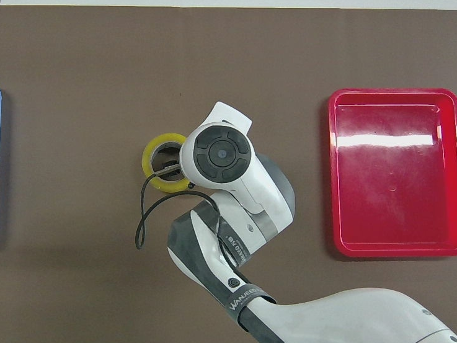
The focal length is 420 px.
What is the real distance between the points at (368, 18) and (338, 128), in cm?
24.9
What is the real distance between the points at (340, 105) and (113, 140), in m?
0.47
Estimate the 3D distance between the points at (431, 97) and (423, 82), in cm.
4.6
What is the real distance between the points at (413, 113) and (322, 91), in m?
0.19
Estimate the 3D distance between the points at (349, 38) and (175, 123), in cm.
40.5
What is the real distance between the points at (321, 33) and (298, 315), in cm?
66.8
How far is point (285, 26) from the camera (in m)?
0.89
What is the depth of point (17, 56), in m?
0.89
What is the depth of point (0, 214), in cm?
83.3
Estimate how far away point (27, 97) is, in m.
0.88
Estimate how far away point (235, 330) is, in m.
0.82
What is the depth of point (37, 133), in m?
0.87
